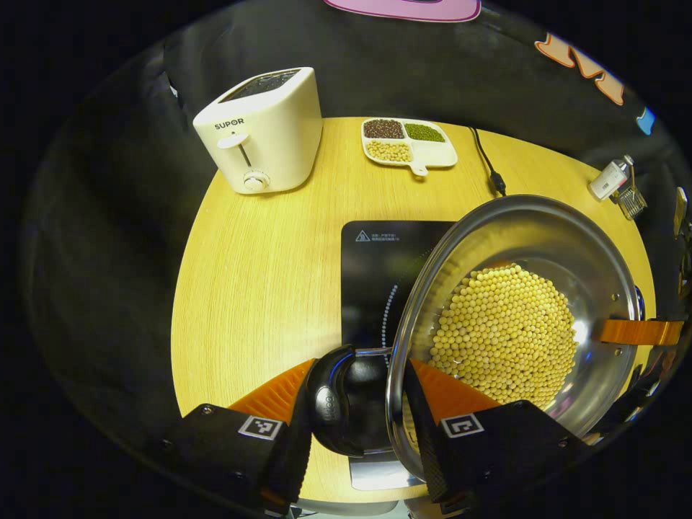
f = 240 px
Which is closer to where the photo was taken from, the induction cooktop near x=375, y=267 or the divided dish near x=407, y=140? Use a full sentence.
Between the induction cooktop near x=375, y=267 and the divided dish near x=407, y=140, the lens is nearest to the induction cooktop.
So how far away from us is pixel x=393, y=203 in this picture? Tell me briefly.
Measured from the camera, pixel x=393, y=203 is 11.7 in away.
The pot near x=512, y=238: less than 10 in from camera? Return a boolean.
True
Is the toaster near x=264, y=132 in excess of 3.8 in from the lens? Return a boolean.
True
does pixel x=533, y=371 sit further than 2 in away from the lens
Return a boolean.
True
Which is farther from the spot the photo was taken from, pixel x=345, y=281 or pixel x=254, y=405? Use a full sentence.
Between pixel x=345, y=281 and pixel x=254, y=405, the more distant from the lens is pixel x=345, y=281.
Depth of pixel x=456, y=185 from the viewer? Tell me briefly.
Along the camera's viewing axis, pixel x=456, y=185 is 12.1 in out.
